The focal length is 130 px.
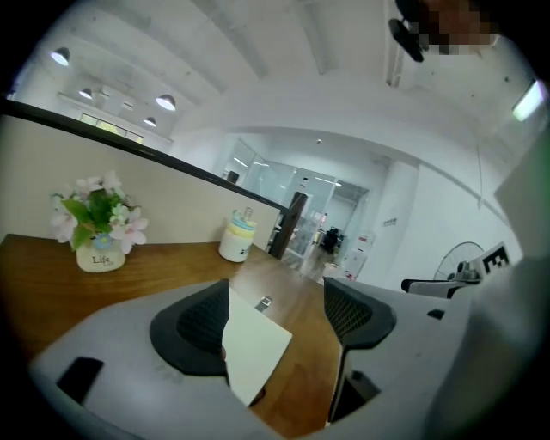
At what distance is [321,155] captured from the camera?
134.84 inches

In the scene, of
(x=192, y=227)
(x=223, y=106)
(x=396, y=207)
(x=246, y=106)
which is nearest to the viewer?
(x=192, y=227)

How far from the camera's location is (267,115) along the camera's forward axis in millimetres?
1997

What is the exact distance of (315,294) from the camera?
0.478 m

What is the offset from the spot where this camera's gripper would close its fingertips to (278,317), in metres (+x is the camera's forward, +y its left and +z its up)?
(0.183, 0.009, -0.212)

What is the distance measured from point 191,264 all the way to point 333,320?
0.418m

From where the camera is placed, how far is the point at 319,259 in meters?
3.711

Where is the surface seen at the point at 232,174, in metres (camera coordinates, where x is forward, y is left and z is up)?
(2.212, 0.833, 0.783)

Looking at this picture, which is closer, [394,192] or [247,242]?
[247,242]

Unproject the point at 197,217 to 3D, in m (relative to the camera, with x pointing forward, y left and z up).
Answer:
(0.448, 0.310, 0.000)

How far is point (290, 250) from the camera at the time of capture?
3617mm

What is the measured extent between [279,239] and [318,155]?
3.106 m

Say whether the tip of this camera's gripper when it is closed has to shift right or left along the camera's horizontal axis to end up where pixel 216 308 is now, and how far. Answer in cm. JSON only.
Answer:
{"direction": "left", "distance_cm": 4.6}

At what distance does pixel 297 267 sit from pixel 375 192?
2.655 metres

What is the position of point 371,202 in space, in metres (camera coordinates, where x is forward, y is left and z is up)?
(2.804, -2.323, 0.386)

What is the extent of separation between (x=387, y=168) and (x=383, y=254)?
2.627 metres

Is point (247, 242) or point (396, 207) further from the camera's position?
point (396, 207)

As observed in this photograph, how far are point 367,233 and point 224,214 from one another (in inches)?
97.10

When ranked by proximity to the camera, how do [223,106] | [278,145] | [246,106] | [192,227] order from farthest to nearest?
[278,145]
[223,106]
[246,106]
[192,227]

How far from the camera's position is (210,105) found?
292.2 centimetres

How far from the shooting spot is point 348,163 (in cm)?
309.7

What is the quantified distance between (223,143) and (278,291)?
3.586m

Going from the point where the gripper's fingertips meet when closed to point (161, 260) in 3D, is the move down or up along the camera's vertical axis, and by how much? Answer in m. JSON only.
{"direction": "down", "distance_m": 0.069}

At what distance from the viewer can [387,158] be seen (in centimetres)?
251.9

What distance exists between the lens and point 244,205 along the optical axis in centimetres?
65.4

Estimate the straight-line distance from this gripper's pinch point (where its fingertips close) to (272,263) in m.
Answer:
0.537
